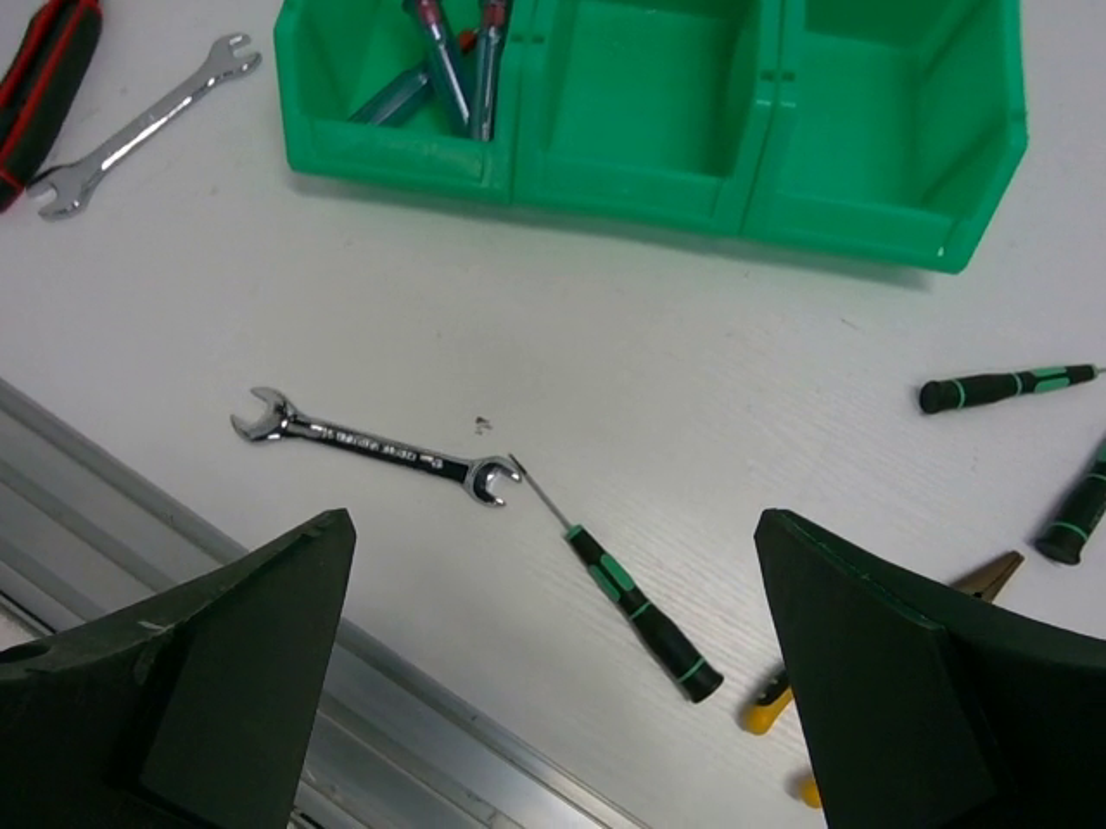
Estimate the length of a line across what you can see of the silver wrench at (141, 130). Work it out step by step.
Physical size ≈ 14.0 cm
Edge pixels: (52, 198), (246, 51)
Size in the image = sqrt((246 - 52)^2 + (198 - 51)^2) = 243 px
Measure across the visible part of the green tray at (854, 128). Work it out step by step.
Physical size ≈ 36.3 cm
Edge pixels: (286, 136), (1027, 136)
Size in the image = 1027 - 286 = 741 px
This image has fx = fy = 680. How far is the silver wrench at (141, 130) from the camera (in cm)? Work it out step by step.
Distance from the camera = focal length * physical size / size in the image = 680 * 14.0 / 243 = 39.2 cm
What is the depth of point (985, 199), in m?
0.33
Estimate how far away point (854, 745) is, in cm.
10.1
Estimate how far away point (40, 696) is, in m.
0.06
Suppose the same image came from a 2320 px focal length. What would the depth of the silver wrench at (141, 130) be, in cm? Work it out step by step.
Distance from the camera = focal length * physical size / size in the image = 2320 * 14.0 / 243 = 133.7 cm
